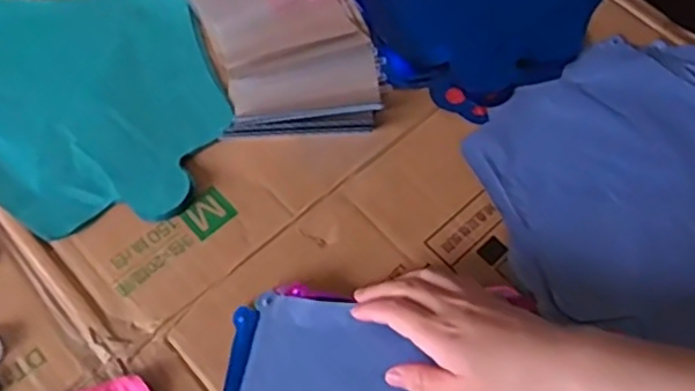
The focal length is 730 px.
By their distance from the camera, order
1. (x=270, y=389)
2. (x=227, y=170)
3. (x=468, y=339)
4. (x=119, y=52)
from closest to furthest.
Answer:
(x=468, y=339) → (x=270, y=389) → (x=227, y=170) → (x=119, y=52)

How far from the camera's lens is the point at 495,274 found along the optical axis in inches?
20.45

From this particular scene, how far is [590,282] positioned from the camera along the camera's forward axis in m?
0.516

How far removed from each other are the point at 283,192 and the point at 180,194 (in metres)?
0.075

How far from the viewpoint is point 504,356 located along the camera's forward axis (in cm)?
42.7

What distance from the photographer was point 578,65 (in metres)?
0.605

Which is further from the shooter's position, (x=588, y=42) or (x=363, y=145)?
(x=588, y=42)

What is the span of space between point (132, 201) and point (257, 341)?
146mm

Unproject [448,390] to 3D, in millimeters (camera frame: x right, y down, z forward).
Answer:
(60, 117, 439)

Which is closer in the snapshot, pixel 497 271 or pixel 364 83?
pixel 497 271

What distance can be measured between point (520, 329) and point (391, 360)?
9.2 centimetres

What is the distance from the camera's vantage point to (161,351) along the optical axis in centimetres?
49.5

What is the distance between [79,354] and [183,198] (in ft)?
0.415

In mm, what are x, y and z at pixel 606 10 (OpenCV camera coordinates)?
(231, -165, 638)

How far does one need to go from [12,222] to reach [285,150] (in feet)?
0.661

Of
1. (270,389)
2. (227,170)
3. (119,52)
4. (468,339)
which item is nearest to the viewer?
(468,339)

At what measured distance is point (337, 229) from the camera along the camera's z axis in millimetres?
535

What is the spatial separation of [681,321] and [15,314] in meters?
0.462

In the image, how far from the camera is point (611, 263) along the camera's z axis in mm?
525

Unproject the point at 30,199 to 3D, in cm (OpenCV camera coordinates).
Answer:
(-23.1, 0.3, 55.2)

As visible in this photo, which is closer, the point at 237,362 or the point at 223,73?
the point at 237,362

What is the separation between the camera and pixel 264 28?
2.048 ft

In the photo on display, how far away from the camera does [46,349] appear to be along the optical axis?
502 mm
